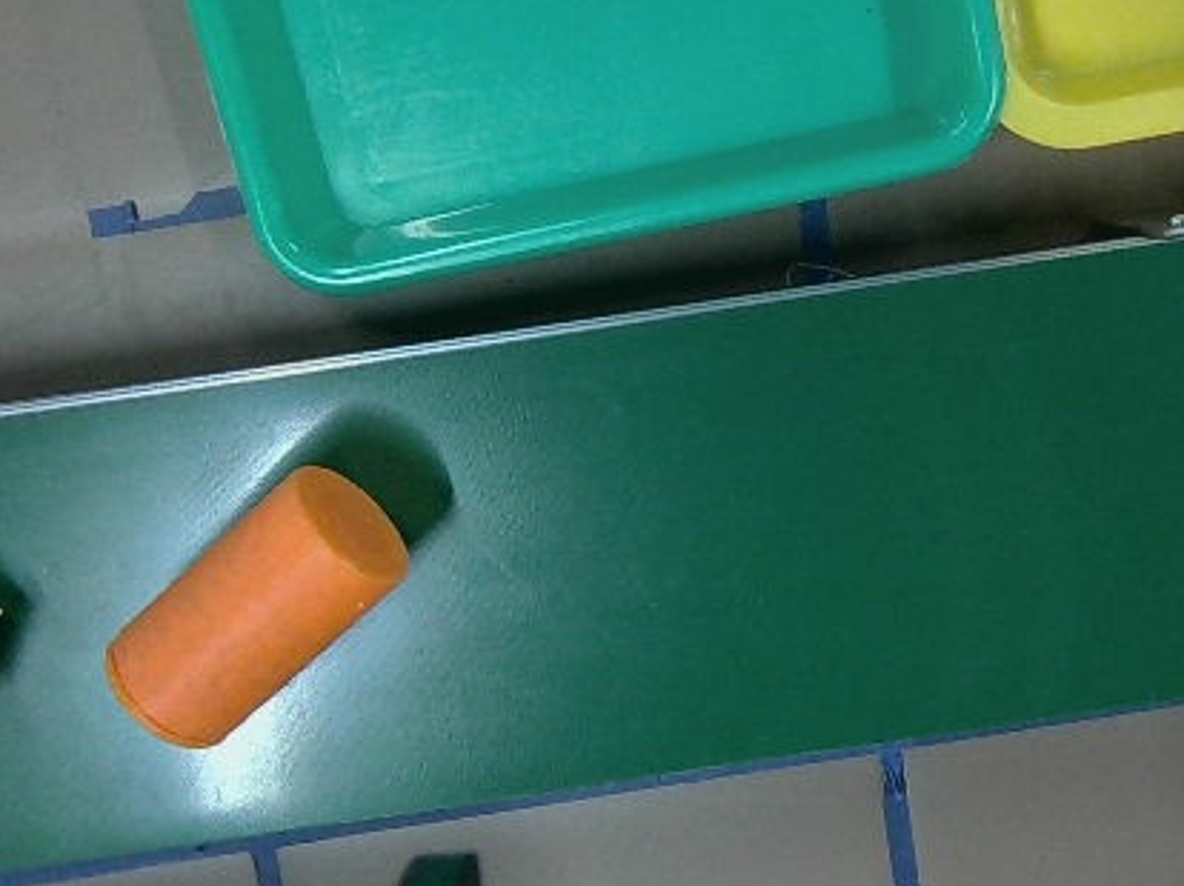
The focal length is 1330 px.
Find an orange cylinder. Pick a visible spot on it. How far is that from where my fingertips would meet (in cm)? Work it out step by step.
Where the fingertips would meet: pixel (878, 876), depth: about 16.0 cm
Orange cylinder: pixel (313, 555), depth: about 38.3 cm
Ahead = object depth - fingertip depth = 38.3 - 16.0 = 22.3 cm
Right of the fingertips: about -14.6 cm
Down from the fingertips: about -1.2 cm
Distance = sqrt(ahead^2 + right^2 + down^2) = sqrt(22.3^2 + (-14.6)^2 + (-1.2)^2) = 26.7 cm
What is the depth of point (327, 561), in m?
0.38
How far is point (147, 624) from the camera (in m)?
0.40
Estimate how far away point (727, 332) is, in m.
0.40
